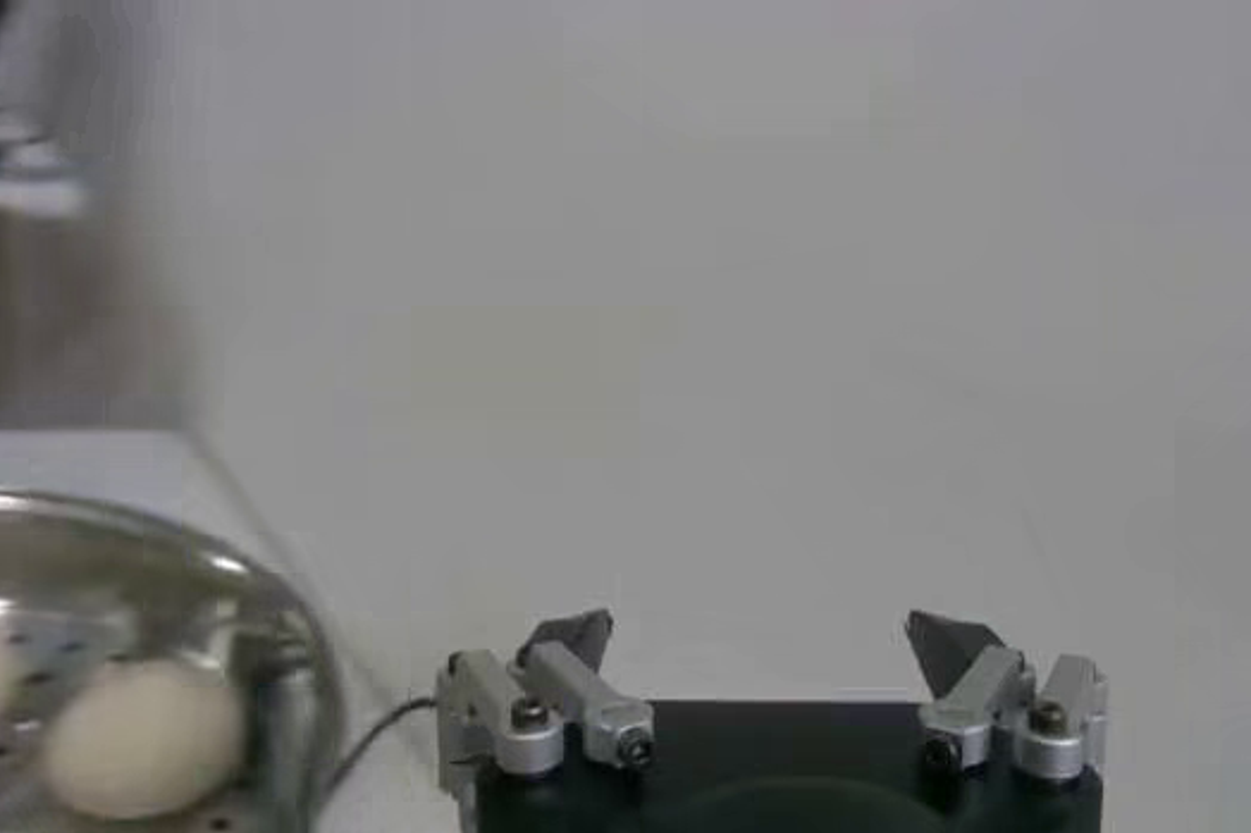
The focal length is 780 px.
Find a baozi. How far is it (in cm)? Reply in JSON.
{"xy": [146, 736], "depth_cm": 34.4}
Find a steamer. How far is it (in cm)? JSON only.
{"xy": [275, 626], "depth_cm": 39.2}
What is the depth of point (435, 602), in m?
0.628
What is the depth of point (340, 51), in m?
0.696
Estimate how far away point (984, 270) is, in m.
0.360
